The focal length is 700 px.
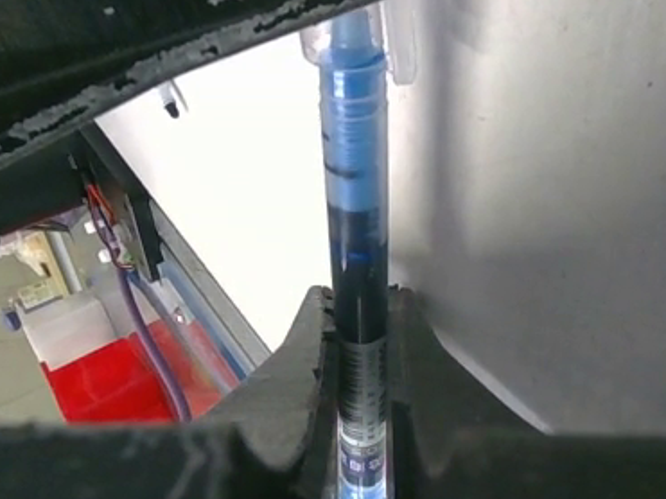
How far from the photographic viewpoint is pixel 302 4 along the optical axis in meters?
0.077

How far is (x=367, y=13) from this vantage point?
89 mm

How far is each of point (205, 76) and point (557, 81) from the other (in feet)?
0.441

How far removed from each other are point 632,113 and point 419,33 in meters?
0.040

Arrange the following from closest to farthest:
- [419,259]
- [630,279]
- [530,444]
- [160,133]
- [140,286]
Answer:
[530,444]
[630,279]
[419,259]
[160,133]
[140,286]

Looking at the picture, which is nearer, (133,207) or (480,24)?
(480,24)

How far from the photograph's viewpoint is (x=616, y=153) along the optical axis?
0.277 feet

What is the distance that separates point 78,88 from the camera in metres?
0.076

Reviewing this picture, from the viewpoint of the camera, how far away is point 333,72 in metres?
0.093

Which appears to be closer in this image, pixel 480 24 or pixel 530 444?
pixel 530 444

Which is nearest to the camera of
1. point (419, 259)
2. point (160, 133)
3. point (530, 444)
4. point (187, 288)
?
point (530, 444)

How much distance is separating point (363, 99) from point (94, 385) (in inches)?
23.36

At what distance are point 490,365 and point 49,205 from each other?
34.9 cm

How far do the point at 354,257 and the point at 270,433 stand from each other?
1.64 inches

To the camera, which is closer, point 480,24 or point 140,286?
point 480,24

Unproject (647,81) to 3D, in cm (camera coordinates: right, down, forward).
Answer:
(3.6, -1.9, 7.6)

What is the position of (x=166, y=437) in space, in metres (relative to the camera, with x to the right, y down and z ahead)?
(-0.008, 0.009, 0.035)

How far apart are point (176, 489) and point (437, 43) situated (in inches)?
3.42

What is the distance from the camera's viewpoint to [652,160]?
8.0cm

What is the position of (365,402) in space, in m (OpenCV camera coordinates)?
(0.006, 0.028, 0.131)

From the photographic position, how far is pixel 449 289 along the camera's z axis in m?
0.133

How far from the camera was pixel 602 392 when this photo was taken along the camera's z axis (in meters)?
0.106

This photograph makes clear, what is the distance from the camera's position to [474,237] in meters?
0.119
